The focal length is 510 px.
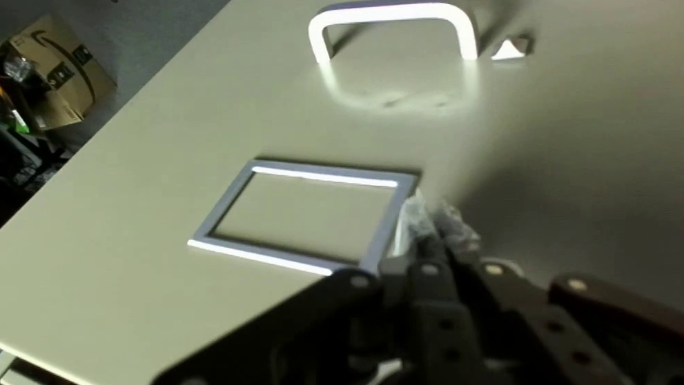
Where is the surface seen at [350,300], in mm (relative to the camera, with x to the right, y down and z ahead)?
(2, 24, 112)

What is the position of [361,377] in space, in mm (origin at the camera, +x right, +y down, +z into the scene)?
(5, 45, 122)

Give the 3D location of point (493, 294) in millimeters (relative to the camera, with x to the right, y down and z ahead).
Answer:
(35, 24, 119)

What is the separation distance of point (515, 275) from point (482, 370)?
5.1cm

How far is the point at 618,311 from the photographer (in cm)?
11.2

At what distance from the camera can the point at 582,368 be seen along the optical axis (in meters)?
0.086

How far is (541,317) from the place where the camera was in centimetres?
10.1

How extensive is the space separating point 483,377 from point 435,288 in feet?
0.131

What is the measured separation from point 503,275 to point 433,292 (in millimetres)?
21

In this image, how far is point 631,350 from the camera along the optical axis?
109mm

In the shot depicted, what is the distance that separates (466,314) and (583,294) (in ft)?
0.112

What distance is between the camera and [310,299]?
0.113 m

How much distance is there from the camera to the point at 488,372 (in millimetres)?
84

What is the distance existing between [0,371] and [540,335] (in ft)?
1.073

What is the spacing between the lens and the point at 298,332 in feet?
0.327

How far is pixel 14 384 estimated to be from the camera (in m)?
0.287

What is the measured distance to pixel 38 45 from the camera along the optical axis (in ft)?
7.908
